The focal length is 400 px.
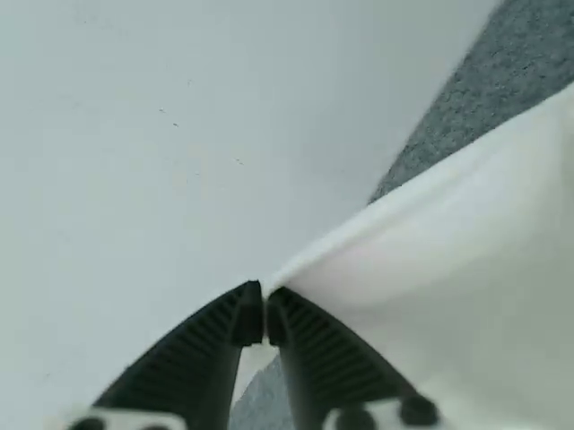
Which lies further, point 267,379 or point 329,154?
point 267,379

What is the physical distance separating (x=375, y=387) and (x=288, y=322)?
1.22 inches

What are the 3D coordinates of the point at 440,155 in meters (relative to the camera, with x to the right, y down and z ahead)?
(0.122, -0.048, 0.319)

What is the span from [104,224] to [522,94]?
11.87 inches

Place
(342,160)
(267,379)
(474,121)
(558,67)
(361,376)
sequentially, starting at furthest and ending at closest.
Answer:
(267,379) > (342,160) > (474,121) > (558,67) > (361,376)

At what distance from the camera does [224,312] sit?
0.113 metres

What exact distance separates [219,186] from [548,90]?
23.4 centimetres

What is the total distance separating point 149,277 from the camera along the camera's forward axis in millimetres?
319

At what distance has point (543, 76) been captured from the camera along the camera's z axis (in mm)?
270

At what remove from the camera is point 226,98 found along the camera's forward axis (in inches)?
10.74

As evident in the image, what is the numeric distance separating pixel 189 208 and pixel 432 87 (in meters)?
0.219

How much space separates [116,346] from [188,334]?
0.910ft

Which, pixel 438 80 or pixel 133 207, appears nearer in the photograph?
pixel 133 207

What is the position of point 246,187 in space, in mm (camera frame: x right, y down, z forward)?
(-31, -22, 317)

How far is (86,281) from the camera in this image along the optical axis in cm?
29.9

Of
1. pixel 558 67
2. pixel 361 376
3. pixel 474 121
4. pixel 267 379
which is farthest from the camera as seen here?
pixel 267 379

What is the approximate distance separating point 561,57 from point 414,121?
111 mm

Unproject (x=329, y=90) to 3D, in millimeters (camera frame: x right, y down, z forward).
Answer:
(33, -94, 305)

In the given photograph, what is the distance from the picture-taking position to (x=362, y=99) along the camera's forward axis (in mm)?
323

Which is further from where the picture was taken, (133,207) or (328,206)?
(328,206)

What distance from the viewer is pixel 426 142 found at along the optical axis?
33.2 centimetres

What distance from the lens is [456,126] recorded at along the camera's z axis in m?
0.313

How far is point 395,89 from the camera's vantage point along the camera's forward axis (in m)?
0.333
